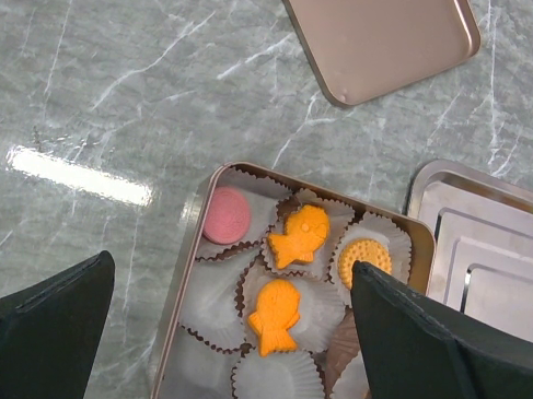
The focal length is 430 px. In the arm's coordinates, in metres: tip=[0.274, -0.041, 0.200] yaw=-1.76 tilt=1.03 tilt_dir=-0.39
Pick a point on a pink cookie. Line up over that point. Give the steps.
Pink cookie: at (229, 219)
Going straight down, the gripper lands at: (164, 266)
Offset right in the image: about 0.045 m
Offset up in the image: about 0.036 m
Image right, in the arm's axes = (cos(yaw), sin(yaw)) = (cos(-1.76), sin(-1.76)) = (-0.188, -0.982)
Image up, in the arm's axes = (-sin(yaw), cos(yaw)) = (0.982, -0.188)
Move = offset right * image right + offset up * image up = 0.045 * (-0.188, -0.982) + 0.036 * (0.982, -0.188) = (0.027, -0.051) m
Goal = tip + move = (0.274, -0.041) + (0.027, -0.051) = (0.301, -0.092) m
Distance to move = sqrt(0.027^2 + (-0.051)^2) = 0.058 m
Already lined up (within 0.02 m)? 0.058 >= 0.02, so no
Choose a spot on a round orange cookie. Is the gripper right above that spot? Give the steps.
Round orange cookie: at (370, 251)
Going straight down, the gripper lands at: (164, 266)
Offset right in the image: about 0.171 m
Offset up in the image: about 0.013 m
Image right, in the arm's axes = (cos(yaw), sin(yaw)) = (cos(-1.76), sin(-1.76)) = (-0.188, -0.982)
Image up, in the arm's axes = (-sin(yaw), cos(yaw)) = (0.982, -0.188)
Move = offset right * image right + offset up * image up = 0.171 * (-0.188, -0.982) + 0.013 * (0.982, -0.188) = (-0.019, -0.170) m
Goal = tip + move = (0.274, -0.041) + (-0.019, -0.170) = (0.255, -0.211) m
Distance to move = sqrt((-0.019)^2 + (-0.170)^2) = 0.171 m
Lined up (within 0.02 m)? 0.171 >= 0.02, so no
